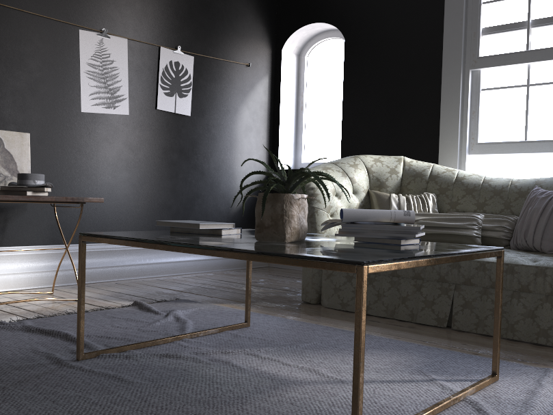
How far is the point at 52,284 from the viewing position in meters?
4.75

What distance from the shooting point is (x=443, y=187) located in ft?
15.4

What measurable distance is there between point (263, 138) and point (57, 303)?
10.6ft

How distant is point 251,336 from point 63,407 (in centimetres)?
131

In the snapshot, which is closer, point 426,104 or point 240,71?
point 426,104

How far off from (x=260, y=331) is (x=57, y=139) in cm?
250

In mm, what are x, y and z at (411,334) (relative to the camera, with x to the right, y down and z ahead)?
(760, 717, 3402)

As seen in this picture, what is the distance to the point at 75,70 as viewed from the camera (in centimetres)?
490

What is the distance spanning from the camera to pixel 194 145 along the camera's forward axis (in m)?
5.89

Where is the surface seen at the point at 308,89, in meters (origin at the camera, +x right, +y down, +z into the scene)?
(0.36, -1.33, 6.87)

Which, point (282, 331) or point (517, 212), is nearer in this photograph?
point (282, 331)

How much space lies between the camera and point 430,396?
2287 mm

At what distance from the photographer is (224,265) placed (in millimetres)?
6187

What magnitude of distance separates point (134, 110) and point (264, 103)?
1.74 meters

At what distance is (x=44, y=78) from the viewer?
15.4ft

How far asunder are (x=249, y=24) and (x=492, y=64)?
2594 millimetres

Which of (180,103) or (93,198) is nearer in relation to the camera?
(93,198)

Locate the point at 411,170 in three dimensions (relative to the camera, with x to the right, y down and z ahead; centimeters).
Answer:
(108, -29, 485)

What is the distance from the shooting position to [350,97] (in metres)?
6.10

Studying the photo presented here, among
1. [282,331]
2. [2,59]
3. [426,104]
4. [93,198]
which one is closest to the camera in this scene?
[282,331]

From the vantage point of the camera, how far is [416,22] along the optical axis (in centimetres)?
564

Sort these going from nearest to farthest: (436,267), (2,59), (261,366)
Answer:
1. (261,366)
2. (436,267)
3. (2,59)

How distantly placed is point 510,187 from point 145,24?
11.1 ft
